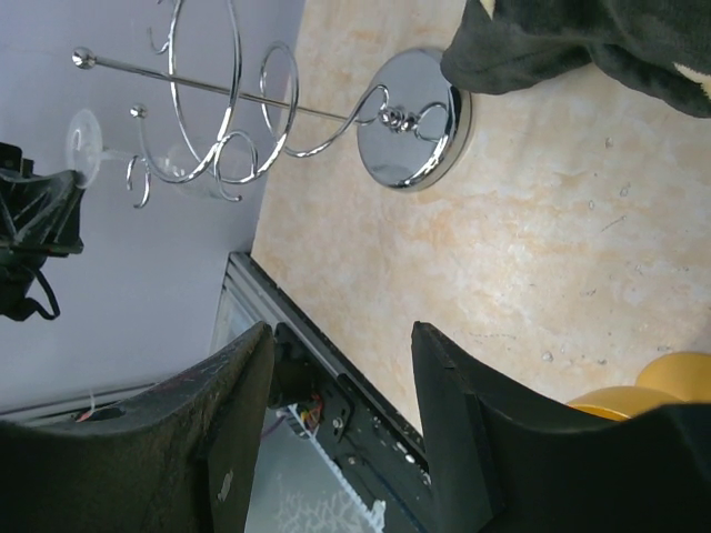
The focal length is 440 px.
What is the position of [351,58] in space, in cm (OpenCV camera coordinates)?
(-0.5, -26.5, 54.1)

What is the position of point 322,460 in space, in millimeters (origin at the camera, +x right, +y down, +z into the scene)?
(-46, 271, 619)

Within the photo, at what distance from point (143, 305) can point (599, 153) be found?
28.84 inches

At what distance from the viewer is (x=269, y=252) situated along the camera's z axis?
0.717 metres

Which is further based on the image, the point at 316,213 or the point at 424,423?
the point at 316,213

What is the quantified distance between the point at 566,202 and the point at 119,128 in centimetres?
58.7

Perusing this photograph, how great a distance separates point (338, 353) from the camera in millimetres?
592

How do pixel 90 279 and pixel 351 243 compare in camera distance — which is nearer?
pixel 351 243

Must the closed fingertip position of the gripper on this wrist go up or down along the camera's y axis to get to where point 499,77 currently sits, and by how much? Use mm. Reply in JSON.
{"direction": "up", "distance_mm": 167}

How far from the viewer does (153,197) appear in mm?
689

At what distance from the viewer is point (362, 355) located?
21.70 inches

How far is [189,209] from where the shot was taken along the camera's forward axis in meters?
0.735

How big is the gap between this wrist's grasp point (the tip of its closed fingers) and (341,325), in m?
0.435

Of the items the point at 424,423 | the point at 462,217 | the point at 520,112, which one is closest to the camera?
the point at 424,423

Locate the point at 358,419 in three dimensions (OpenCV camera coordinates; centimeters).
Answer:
(0.4, 19.1, 55.7)

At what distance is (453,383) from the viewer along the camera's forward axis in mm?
93

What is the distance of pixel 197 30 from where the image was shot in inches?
23.99

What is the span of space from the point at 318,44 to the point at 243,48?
14.0 cm

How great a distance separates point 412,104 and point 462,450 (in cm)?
41.4

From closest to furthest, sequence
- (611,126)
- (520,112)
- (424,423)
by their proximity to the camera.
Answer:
(424,423) < (611,126) < (520,112)

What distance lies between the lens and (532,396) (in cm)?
8.4

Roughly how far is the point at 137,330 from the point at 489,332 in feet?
2.125

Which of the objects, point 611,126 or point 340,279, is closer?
point 611,126

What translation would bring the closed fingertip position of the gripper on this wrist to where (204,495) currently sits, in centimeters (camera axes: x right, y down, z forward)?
(-2.3, 2.0, -7.3)

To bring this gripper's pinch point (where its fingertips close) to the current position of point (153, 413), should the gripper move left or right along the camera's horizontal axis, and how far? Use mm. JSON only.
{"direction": "left", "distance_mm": 30}

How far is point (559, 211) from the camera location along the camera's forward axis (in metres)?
0.356

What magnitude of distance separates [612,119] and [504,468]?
0.340 meters
